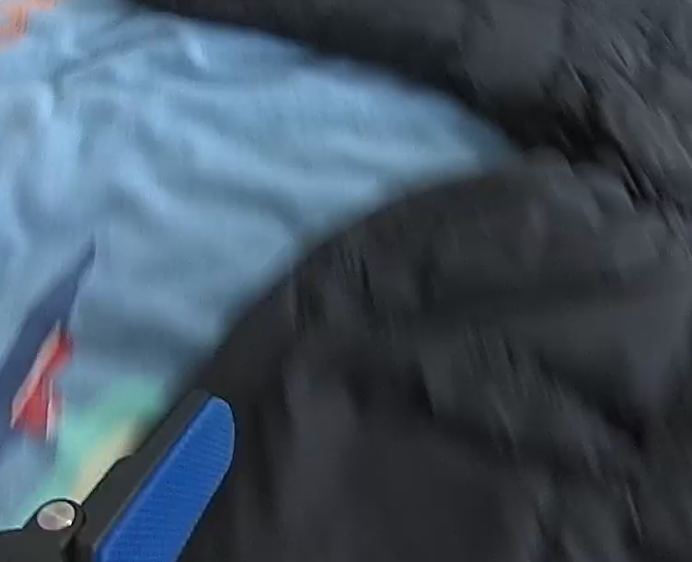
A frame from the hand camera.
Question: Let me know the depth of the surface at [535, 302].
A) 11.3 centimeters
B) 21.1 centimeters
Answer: B

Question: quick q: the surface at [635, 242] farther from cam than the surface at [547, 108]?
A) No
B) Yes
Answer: A

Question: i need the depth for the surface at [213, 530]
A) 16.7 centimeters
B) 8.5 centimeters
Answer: A

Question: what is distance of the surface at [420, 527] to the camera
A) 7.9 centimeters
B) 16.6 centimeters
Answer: B

